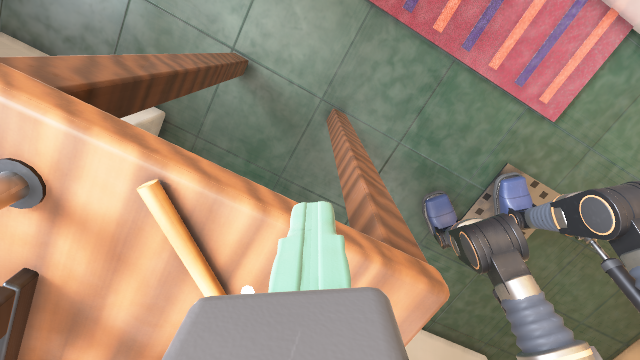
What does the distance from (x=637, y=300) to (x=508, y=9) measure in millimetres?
786

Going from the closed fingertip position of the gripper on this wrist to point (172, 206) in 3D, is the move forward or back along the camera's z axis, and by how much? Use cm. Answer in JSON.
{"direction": "forward", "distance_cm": 4.1}

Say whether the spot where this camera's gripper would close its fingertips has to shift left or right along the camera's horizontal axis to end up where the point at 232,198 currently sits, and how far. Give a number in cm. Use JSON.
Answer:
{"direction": "left", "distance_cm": 5.8}

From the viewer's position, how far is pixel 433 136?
1.029 metres

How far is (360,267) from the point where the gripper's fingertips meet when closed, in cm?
9.5

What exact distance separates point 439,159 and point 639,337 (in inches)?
54.80

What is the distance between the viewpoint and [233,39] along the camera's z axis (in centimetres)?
89.9

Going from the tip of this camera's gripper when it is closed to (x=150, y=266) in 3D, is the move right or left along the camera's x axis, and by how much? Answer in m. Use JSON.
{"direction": "left", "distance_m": 0.126}

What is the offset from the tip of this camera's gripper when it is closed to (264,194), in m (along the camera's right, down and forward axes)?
(-0.039, -0.009, 0.068)

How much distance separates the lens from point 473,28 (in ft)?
2.902

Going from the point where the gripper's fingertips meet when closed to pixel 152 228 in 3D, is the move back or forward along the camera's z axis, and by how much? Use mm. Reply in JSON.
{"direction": "forward", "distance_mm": 55}

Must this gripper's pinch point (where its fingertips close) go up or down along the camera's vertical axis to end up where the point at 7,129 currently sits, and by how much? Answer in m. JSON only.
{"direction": "up", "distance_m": 0.051}

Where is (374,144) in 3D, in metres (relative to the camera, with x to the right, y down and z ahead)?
(0.183, -0.119, 1.034)

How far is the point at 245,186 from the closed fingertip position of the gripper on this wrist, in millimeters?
84

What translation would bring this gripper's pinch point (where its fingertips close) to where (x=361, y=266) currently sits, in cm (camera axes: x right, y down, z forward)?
(3.6, 4.8, 7.3)

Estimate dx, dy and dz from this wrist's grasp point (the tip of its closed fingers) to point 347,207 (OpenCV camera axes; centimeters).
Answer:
(4.2, 1.9, 26.6)

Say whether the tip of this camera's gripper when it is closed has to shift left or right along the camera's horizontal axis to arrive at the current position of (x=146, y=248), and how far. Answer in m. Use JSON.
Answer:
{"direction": "left", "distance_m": 0.126}

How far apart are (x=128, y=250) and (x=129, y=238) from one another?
0.036 feet

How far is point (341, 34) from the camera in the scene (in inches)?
35.51

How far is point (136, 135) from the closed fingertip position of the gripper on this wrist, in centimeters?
14.3
